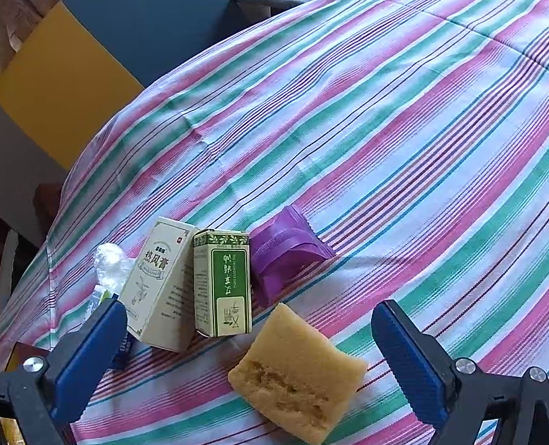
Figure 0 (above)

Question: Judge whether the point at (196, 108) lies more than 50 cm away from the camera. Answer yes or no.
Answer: No

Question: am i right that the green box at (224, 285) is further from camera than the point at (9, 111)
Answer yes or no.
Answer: No

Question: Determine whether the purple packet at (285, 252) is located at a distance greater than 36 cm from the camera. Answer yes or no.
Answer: No

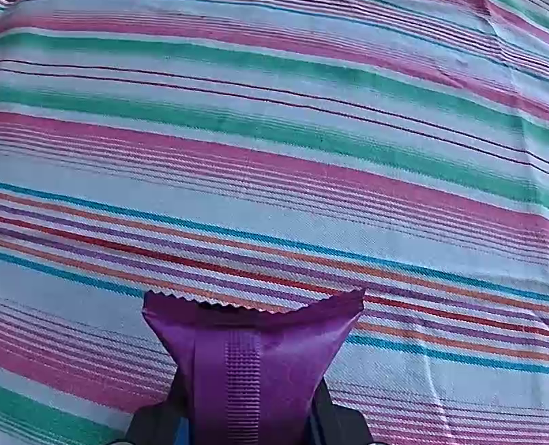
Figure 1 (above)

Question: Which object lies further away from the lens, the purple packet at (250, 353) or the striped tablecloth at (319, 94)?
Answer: striped tablecloth

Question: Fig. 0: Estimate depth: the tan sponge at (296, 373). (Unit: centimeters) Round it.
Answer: 15

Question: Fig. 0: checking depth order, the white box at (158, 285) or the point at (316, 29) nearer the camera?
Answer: white box at (158, 285)

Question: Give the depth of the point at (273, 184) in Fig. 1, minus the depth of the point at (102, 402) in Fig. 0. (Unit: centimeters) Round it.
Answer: -7

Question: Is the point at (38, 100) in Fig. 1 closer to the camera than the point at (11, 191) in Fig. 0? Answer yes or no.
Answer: Yes

